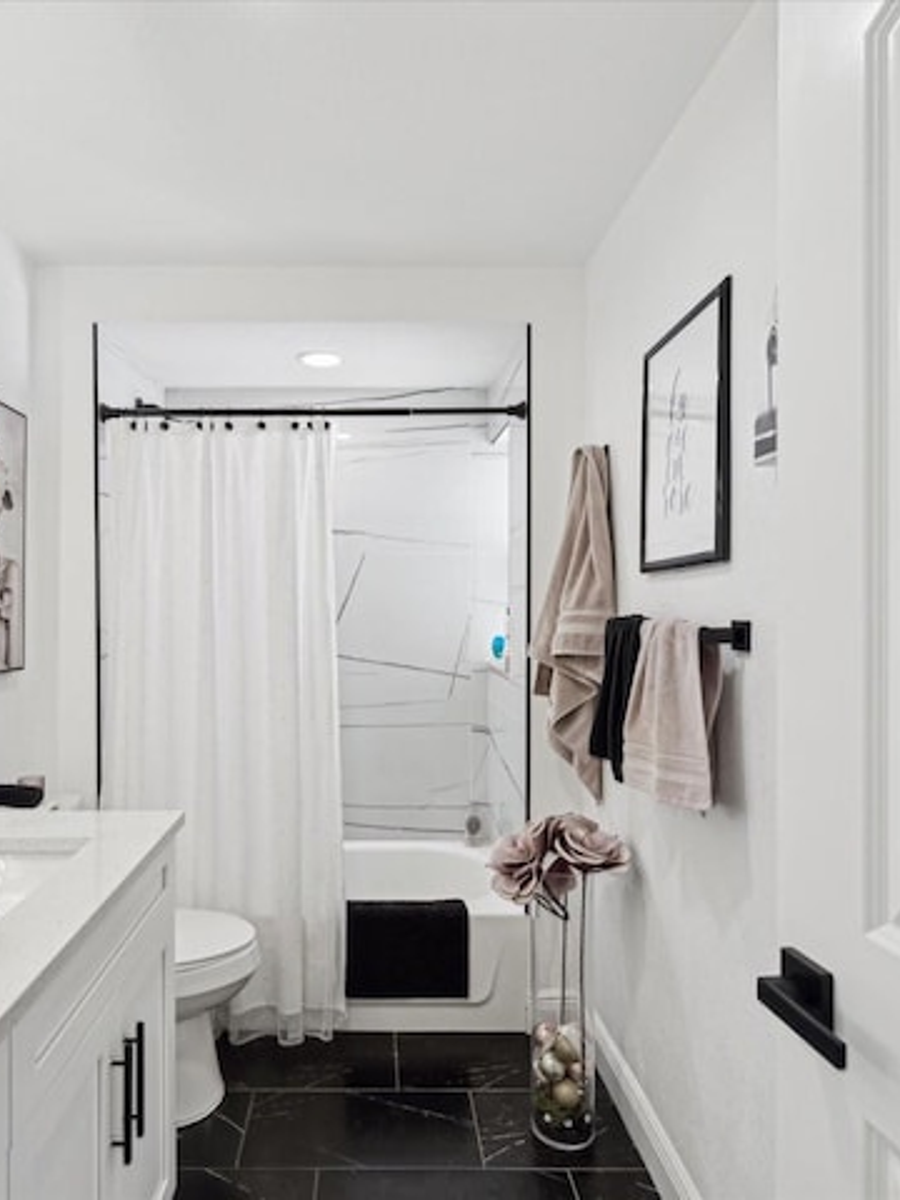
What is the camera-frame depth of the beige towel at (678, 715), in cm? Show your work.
Edges: (680, 618), (665, 804)
True size across the line of sight ≈ 35.8 cm
Size in pixels = √((680 − 665)² + (804 − 618)²) = 187 px
Focal length ≈ 940 px
Depth = focal length × true size / size in pixels = 940 × 35.8 / 187 = 180.0 cm
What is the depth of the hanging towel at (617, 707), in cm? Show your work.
Edges: (635, 614), (612, 776)
True size across the line of sight ≈ 36.4 cm
Size in pixels = √((635 − 612)² + (776 − 614)²) = 164 px
Depth = focal length × true size / size in pixels = 940 × 36.4 / 164 = 208.6 cm
